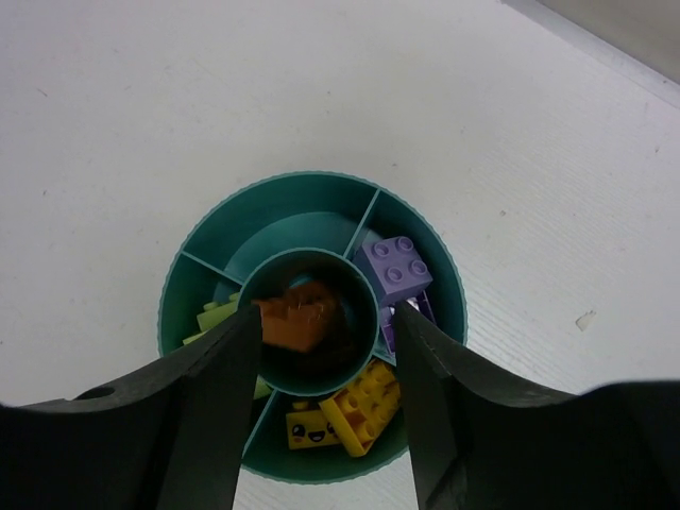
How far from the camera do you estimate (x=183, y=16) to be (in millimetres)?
331

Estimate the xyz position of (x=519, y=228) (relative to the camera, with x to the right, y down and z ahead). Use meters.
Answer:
(0.127, -0.021, 0.300)

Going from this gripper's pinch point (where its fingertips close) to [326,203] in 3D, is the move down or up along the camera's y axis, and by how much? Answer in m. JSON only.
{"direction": "up", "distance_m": 0.052}

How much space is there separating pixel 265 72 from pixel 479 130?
0.169 meters

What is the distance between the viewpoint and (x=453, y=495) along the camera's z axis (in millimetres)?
74

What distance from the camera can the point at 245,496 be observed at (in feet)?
0.909

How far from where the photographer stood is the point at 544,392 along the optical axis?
6.9cm

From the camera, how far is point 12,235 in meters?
0.308

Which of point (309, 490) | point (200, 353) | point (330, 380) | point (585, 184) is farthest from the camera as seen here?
point (585, 184)

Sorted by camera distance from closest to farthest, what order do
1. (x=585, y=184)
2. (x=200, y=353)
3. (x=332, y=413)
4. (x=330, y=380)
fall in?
(x=200, y=353), (x=330, y=380), (x=332, y=413), (x=585, y=184)

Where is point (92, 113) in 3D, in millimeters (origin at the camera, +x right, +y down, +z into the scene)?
(-193, -112, 321)

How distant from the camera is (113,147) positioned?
0.317 metres

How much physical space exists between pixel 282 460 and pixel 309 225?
139 millimetres

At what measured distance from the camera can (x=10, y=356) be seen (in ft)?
0.968

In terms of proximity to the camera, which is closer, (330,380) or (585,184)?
(330,380)

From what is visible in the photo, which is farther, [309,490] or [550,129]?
[550,129]

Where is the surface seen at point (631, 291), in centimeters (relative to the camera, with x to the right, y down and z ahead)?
(20.3, 2.4, 29.2)

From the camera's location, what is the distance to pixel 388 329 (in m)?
0.216

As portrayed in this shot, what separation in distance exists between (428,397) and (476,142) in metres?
0.263

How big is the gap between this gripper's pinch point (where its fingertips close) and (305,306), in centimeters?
4.7

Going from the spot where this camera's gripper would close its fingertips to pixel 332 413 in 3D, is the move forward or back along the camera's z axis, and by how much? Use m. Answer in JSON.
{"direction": "forward", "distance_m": 0.057}

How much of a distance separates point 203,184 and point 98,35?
6.10 inches

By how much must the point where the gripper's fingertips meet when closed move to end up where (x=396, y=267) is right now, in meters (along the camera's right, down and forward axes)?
(0.034, -0.014, 0.074)

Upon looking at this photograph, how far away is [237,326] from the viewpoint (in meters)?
0.118

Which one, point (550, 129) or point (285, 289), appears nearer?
point (285, 289)

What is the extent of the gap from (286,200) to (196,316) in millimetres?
83

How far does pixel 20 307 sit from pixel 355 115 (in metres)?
0.282
